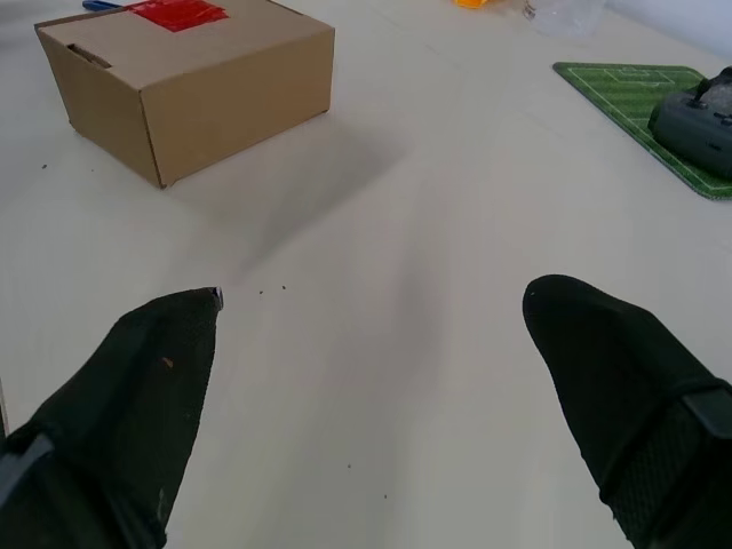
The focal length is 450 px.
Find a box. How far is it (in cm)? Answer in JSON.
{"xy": [182, 80], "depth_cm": 24.0}
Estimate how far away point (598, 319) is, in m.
0.074
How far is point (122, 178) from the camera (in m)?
0.279
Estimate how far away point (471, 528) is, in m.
0.158
